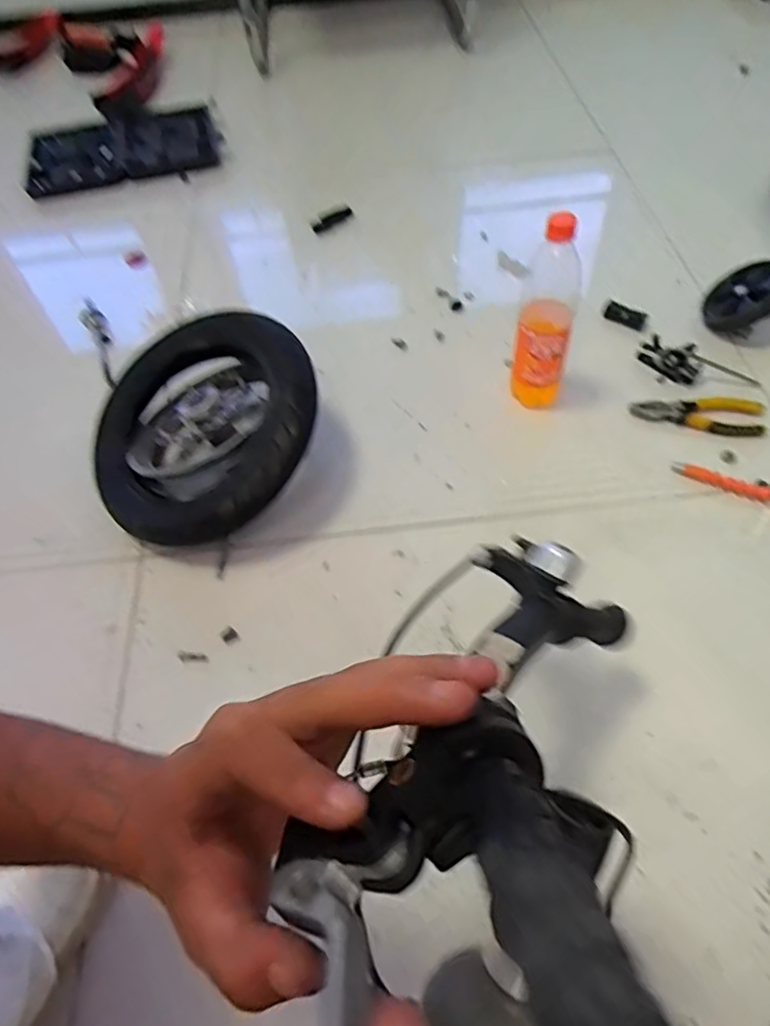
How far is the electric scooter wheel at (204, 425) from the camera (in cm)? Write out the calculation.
Edge pixels: (204, 315), (204, 545)
Physical span ≈ 27.6 cm
Apparent span = 545 - 315 = 230 px
Focal length ≈ 600 px
Depth = focal length * physical span / apparent span = 600 * 27.6 / 230 = 72.0 cm
